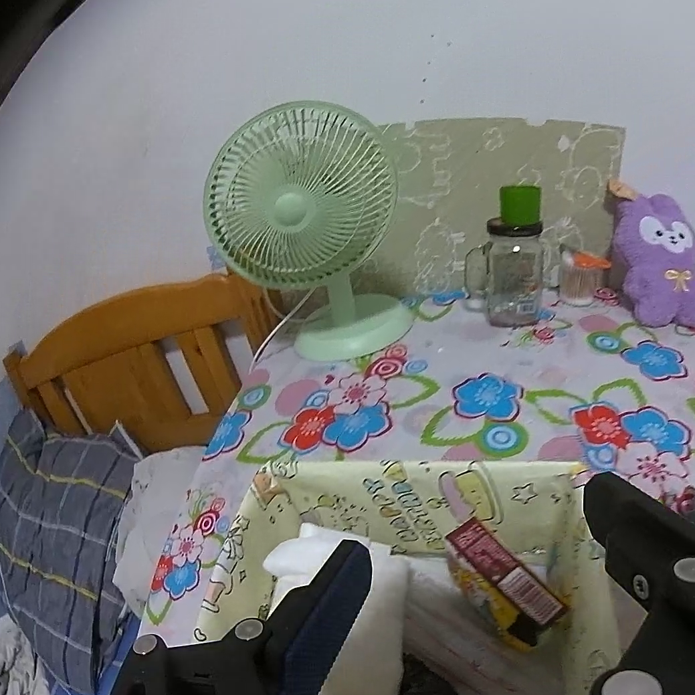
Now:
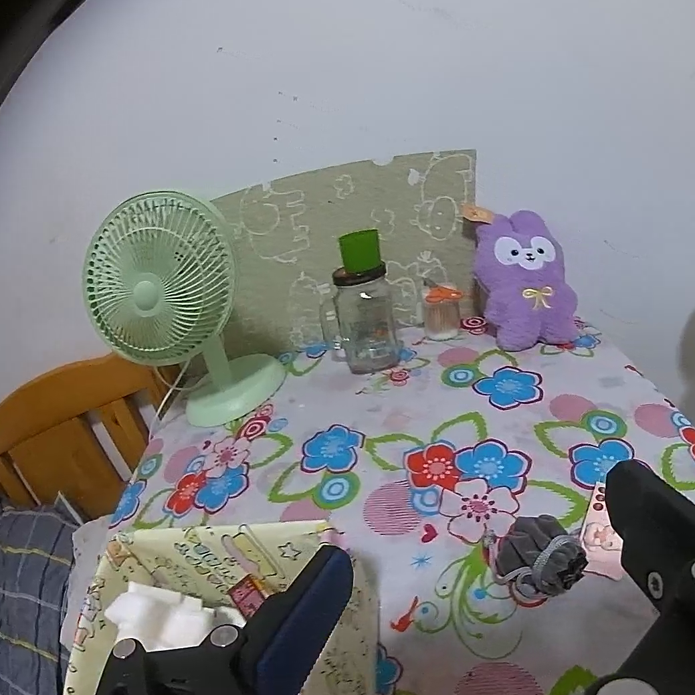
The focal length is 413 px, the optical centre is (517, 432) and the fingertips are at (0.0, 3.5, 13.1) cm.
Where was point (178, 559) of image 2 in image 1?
[359, 498]
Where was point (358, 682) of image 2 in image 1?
[577, 629]
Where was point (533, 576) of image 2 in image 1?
out of view
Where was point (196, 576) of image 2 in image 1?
[377, 518]
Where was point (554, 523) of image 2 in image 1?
out of view
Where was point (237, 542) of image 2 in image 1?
[461, 481]
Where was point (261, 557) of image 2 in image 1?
[484, 499]
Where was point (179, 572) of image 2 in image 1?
[350, 514]
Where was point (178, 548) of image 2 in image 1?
[367, 485]
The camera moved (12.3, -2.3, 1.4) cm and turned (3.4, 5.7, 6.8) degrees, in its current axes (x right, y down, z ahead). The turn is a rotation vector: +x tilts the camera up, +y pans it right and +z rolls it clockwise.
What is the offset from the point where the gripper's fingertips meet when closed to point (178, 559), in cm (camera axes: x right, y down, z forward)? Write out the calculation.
Match in image 1: (359, 498)
Lens distortion: too large to triangulate
Depth by eye ≈ 19.9 cm
Right of the camera ≈ -23.1 cm
Down from the camera ≈ 8.7 cm
Offset = (right, down, depth) − fingertips = (-23.1, 8.7, 19.9) − (0.0, 3.5, 13.1) = (-23.1, 5.2, 6.8) cm
Between the fingers? no
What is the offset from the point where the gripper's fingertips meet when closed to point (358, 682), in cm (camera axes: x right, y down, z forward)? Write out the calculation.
Match in image 1: (577, 629)
Lens distortion: too large to triangulate
Depth by eye ≈ 18.2 cm
Right of the camera ≈ -8.7 cm
Down from the camera ≈ 13.6 cm
Offset = (right, down, depth) − fingertips = (-8.7, 13.6, 18.2) − (0.0, 3.5, 13.1) = (-8.7, 10.1, 5.1) cm
Between the fingers? no
